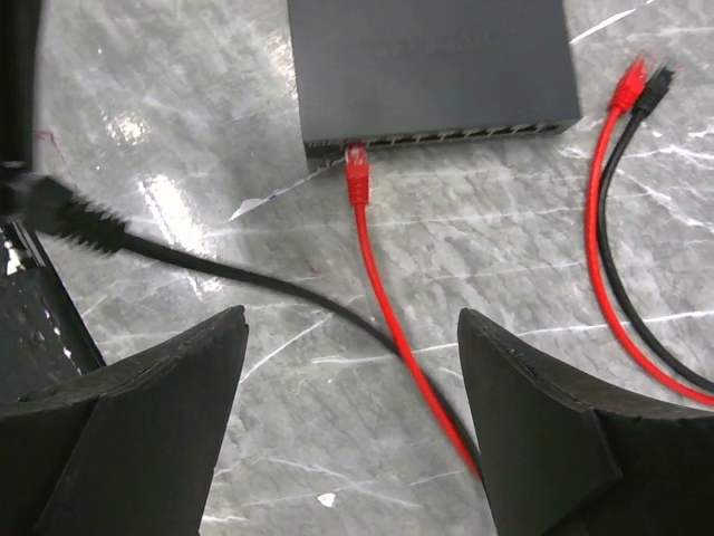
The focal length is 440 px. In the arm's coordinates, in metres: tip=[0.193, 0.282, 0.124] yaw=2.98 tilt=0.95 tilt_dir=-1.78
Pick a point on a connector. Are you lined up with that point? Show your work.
Connector: pixel (355, 153)
Spot straight below the gripper: (347, 311)
Gap right in the image ~ 0.004 m
Gap up in the image ~ 0.089 m
Image right, in the arm's axes = (cos(yaw), sin(yaw)) = (cos(2.98), sin(2.98)) = (-0.987, 0.161)
Image up, in the arm's axes = (-sin(yaw), cos(yaw)) = (-0.161, -0.987)
Move = gap right * image right + gap up * image up = 0.004 * (-0.987, 0.161) + 0.089 * (-0.161, -0.987) = (-0.018, -0.087) m
Goal = tip + move = (0.193, 0.282) + (-0.018, -0.087) = (0.175, 0.195) m
Distance to move = sqrt((-0.018)**2 + (-0.087)**2) = 0.089 m
Lined up (within 0.02 m)? 0.089 >= 0.02, so no
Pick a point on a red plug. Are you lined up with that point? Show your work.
Red plug: pixel (630, 86)
Spot straight below the gripper: (347, 311)
Gap right in the image ~ 0.175 m
Gap up in the image ~ 0.139 m
Image right, in the arm's axes = (cos(yaw), sin(yaw)) = (cos(2.98), sin(2.98)) = (-0.987, 0.161)
Image up, in the arm's axes = (-sin(yaw), cos(yaw)) = (-0.161, -0.987)
Move = gap right * image right + gap up * image up = 0.175 * (-0.987, 0.161) + 0.139 * (-0.161, -0.987) = (-0.195, -0.109) m
Goal = tip + move = (0.193, 0.282) + (-0.195, -0.109) = (-0.002, 0.173) m
Distance to move = sqrt((-0.195)**2 + (-0.109)**2) = 0.223 m
Lined up (within 0.02 m)? 0.223 >= 0.02, so no
